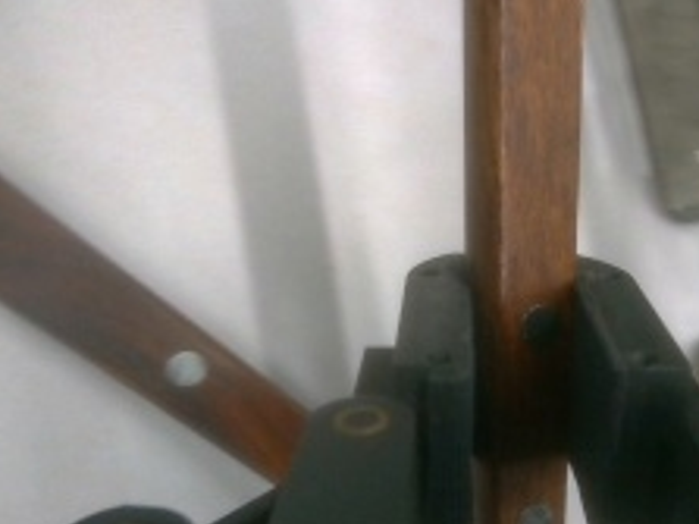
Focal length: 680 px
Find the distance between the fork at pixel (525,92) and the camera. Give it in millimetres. 74 millimeters
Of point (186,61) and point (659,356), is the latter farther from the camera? no
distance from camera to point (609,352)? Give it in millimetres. 69 millimeters
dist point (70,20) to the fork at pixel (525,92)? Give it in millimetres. 96 millimeters
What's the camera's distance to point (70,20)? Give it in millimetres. 134 millimeters
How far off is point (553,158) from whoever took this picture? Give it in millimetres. 76 millimeters
